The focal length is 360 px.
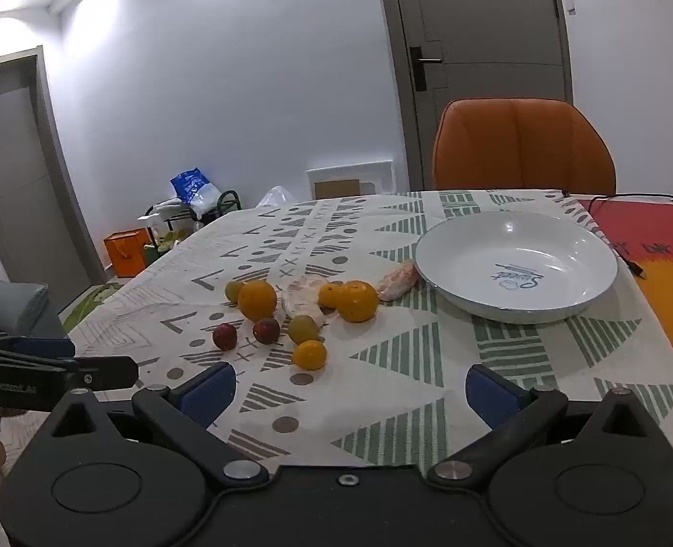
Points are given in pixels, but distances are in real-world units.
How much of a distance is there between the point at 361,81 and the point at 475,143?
1.08 m

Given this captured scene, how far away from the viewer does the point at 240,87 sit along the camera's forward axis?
1.74 meters

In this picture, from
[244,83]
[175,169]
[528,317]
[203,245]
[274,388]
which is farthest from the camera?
[175,169]

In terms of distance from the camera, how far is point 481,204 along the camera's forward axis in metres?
0.52

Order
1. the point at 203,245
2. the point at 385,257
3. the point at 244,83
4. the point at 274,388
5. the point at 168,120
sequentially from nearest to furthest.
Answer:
the point at 274,388, the point at 385,257, the point at 203,245, the point at 244,83, the point at 168,120

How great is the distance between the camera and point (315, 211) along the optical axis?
630mm

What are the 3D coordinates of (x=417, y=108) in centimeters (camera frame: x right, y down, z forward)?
(39.0, -80.7, 160.9)

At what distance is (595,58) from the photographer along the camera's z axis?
1.00 metres

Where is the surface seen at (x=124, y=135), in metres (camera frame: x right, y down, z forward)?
(-1.464, -0.948, 2.038)

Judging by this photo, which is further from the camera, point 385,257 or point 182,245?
point 182,245

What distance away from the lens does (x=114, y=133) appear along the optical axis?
204.0 centimetres

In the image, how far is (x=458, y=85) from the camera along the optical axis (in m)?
1.49

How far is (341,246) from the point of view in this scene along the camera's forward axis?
1.519ft

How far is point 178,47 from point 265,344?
213.6cm

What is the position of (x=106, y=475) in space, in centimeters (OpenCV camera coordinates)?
(-4.1, 3.5, 4.6)

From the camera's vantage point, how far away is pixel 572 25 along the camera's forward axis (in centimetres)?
109.5

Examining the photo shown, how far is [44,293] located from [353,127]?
67.02 inches

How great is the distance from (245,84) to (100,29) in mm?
1340

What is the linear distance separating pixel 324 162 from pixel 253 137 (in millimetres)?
436

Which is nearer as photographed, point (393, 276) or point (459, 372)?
point (459, 372)

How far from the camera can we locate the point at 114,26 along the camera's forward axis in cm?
164.2

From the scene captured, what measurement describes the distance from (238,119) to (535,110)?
62.51 inches
